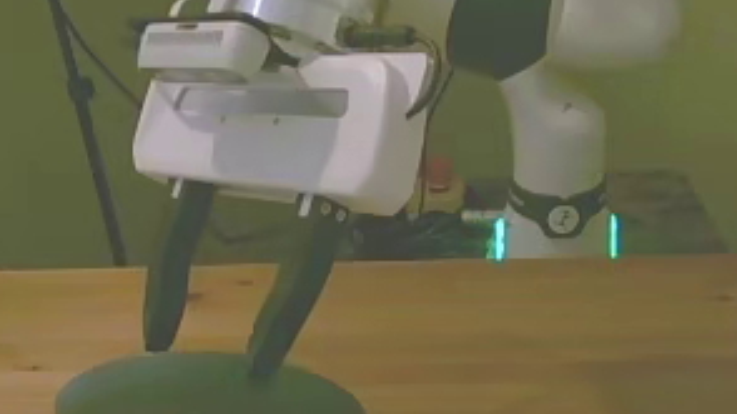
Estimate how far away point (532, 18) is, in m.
0.587
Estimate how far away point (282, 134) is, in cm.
51.2
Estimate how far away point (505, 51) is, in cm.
59.6
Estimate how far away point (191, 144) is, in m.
0.555
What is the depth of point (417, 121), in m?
0.490
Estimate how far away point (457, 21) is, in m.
0.591
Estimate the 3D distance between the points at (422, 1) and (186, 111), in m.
0.156
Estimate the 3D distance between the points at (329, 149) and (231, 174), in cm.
7.1
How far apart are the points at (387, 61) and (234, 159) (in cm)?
10.5
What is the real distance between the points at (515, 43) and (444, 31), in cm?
4.4
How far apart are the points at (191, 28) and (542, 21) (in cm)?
20.7
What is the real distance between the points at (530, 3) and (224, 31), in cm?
18.1
